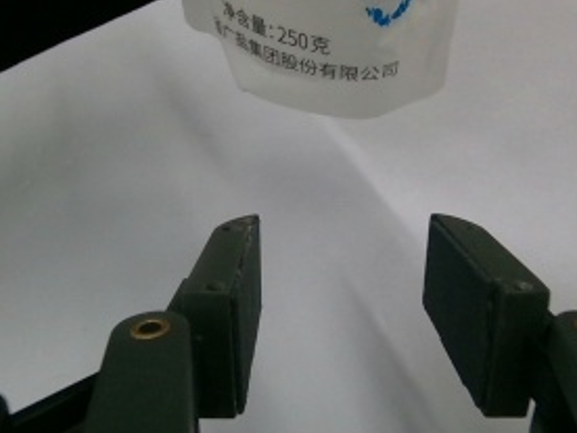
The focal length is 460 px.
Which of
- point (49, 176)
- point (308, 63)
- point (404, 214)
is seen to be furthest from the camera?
point (49, 176)

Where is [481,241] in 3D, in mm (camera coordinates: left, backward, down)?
(-37, -85, 5)

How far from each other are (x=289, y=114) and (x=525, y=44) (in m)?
0.125

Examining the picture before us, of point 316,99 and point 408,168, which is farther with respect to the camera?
point 408,168

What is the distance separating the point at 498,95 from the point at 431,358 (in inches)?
5.24

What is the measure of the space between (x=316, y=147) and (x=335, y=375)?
11.1 cm

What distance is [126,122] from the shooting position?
0.272 m

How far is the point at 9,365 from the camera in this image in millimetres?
185

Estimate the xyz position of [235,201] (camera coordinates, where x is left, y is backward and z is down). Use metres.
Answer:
(0.024, -0.209, -0.007)

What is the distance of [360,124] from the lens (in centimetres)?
22.0

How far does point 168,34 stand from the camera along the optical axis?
32.9 centimetres

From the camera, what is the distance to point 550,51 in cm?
21.9

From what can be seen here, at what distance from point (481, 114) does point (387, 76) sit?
0.095 meters

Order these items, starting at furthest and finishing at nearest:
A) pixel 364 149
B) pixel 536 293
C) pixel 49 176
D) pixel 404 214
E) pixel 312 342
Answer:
pixel 49 176, pixel 364 149, pixel 404 214, pixel 312 342, pixel 536 293

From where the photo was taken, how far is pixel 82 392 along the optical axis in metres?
0.068

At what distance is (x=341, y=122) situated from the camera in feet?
0.737

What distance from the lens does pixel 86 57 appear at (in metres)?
0.339

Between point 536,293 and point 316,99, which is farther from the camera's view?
point 316,99

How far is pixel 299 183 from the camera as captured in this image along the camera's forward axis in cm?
20.6

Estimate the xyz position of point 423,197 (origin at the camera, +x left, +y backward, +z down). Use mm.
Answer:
(-55, -184, -8)

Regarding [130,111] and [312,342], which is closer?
[312,342]

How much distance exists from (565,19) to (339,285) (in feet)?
0.625
